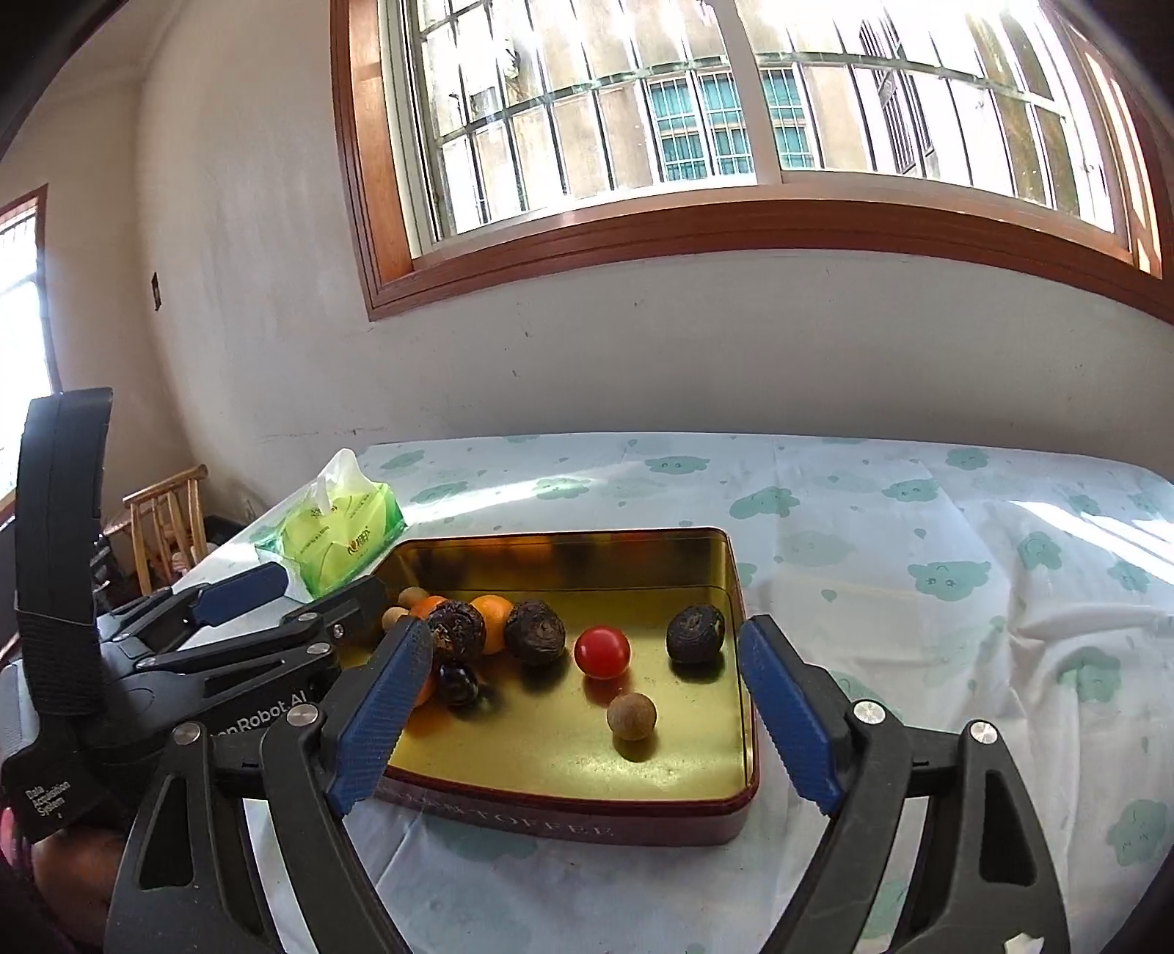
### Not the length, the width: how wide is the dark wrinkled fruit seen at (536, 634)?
Around 0.035 metres, I'd say.

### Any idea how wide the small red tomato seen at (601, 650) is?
It measures about 0.031 metres.

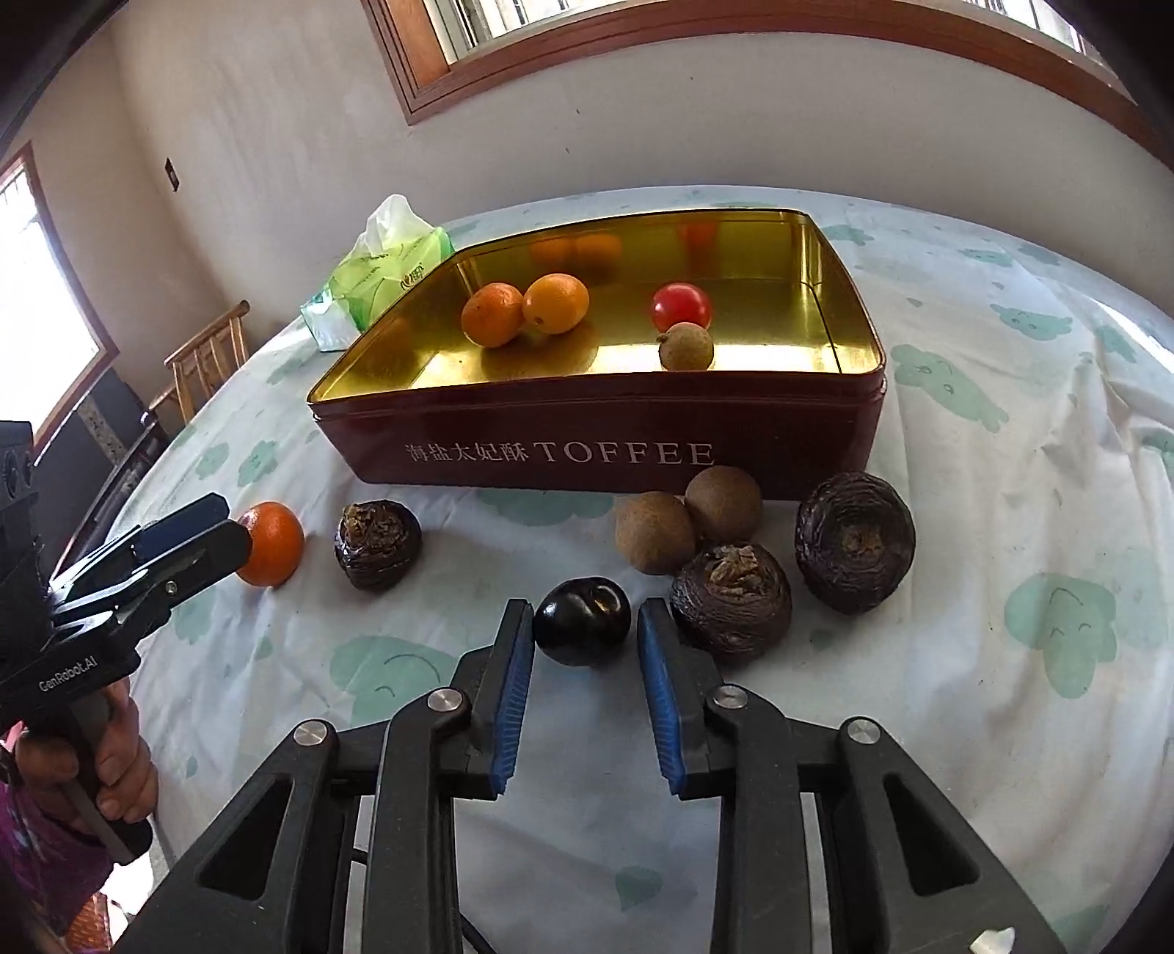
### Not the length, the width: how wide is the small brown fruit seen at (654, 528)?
Around 0.023 metres, I'd say.

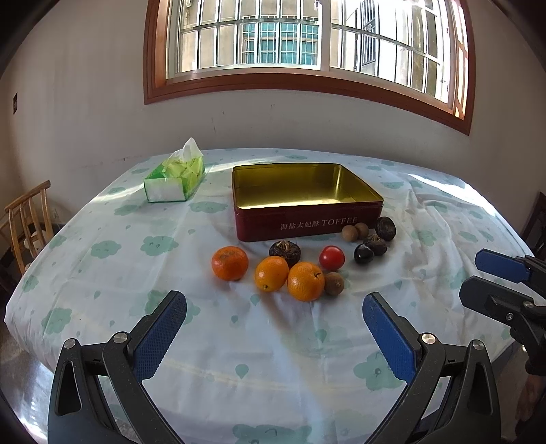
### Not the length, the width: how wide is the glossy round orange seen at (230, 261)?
Around 0.042 metres, I'd say.

